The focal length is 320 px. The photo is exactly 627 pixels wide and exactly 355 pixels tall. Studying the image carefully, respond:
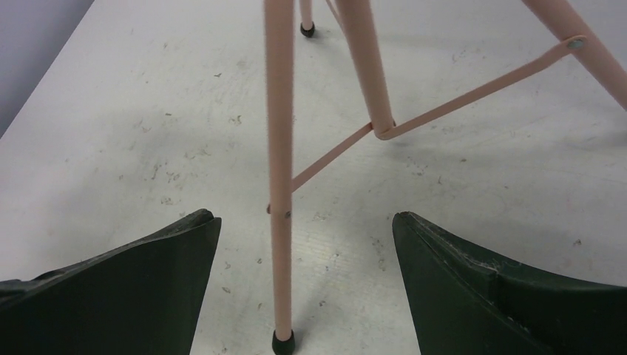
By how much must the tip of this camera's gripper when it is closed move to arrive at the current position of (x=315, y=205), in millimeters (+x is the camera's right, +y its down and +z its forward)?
(7, 11, 180)

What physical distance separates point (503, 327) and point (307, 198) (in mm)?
272

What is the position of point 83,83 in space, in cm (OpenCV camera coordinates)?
(-41.5, -17.0, 57.9)

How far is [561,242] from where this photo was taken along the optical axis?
0.246 m

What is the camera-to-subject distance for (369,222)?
11.94 inches

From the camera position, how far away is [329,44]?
414 mm

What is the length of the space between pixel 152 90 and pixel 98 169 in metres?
0.144

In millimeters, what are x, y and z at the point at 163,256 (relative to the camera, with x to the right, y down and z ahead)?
(-44, 24, 95)

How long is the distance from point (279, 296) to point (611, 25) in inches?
15.34

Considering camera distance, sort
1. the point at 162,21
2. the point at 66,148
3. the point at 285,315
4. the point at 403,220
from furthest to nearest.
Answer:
1. the point at 162,21
2. the point at 66,148
3. the point at 285,315
4. the point at 403,220

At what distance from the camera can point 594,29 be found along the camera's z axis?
1.001ft

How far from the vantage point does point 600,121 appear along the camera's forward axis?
10.69 inches

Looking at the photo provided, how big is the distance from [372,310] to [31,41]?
0.821 meters

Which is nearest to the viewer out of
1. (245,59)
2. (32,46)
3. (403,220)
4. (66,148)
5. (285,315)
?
(403,220)

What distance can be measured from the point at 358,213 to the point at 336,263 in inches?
2.05

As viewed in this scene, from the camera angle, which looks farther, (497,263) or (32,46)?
(32,46)

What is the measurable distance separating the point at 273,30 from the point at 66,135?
555 millimetres

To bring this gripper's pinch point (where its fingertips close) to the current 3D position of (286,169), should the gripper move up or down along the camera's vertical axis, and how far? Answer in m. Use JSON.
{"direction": "up", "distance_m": 0.022}

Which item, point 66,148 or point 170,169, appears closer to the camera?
point 170,169

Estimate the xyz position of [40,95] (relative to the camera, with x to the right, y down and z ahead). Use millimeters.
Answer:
(-527, -158, 616)

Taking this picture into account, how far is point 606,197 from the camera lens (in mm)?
249

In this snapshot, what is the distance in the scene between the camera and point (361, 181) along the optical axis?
32.2 cm

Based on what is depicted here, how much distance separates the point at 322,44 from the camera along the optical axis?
1.371 ft

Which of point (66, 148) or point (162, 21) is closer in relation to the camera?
point (66, 148)

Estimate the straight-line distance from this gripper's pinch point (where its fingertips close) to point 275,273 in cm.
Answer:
8.9

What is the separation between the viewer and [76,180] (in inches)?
18.69

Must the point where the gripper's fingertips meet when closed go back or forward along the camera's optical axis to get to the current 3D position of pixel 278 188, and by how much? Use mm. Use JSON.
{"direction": "forward", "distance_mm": 31}
